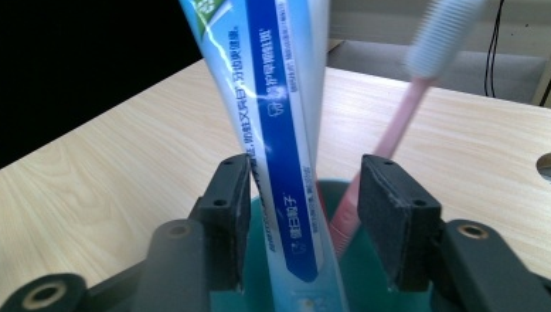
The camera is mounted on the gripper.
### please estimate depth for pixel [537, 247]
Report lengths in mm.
approximately 198 millimeters

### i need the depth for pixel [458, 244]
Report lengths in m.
approximately 0.062 meters

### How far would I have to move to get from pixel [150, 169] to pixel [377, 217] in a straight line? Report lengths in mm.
approximately 313 millimeters

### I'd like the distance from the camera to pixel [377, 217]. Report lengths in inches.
approximately 3.4 inches

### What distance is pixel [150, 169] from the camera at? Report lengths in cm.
approximately 34.9 centimeters

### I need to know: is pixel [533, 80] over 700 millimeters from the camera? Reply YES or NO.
YES

